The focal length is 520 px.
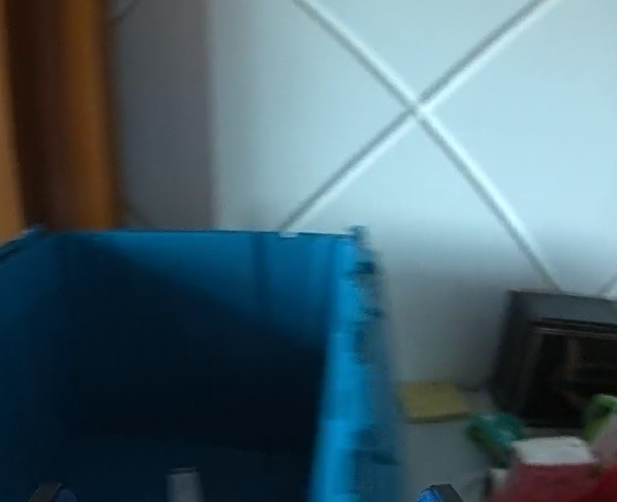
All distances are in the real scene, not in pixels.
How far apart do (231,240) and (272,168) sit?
219 millimetres

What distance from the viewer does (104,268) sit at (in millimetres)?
605

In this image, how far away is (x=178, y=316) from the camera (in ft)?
2.010

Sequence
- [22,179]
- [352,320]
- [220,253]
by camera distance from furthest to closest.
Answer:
1. [22,179]
2. [220,253]
3. [352,320]

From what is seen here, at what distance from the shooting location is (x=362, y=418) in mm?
239

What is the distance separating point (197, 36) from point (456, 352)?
63.9cm

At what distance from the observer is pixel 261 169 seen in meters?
0.773

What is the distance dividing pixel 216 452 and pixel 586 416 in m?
0.531

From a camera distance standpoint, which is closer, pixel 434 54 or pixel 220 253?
pixel 220 253

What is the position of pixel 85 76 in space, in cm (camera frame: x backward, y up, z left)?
(-63.8, 24.9, 29.1)

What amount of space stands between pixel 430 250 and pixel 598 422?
35.7 cm

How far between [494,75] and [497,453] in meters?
0.531

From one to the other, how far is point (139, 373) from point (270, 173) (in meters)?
0.346

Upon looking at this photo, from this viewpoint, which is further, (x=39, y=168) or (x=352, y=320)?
(x=39, y=168)

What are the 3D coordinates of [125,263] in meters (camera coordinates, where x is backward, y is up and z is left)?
(-0.602, -0.011, 0.219)

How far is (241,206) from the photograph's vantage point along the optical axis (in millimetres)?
792

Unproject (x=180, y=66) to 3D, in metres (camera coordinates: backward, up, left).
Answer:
(-0.733, 0.282, 0.182)

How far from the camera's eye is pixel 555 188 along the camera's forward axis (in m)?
0.746

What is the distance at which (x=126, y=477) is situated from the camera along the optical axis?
58.5 cm

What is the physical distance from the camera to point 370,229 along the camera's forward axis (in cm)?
78.8

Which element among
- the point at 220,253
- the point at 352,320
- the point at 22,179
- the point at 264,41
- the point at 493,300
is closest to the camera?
the point at 352,320

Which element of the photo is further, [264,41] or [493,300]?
[493,300]

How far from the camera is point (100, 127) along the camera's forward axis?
66.0 centimetres
